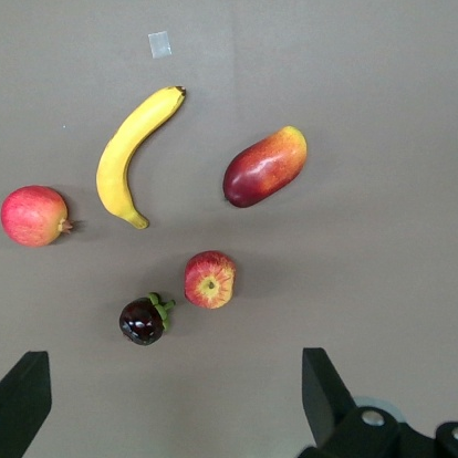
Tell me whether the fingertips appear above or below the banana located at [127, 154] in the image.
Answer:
below
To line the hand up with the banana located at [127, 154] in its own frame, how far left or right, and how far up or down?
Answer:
left 8.7 centimetres, up 8.3 centimetres
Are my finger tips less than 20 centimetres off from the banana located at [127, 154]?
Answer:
no
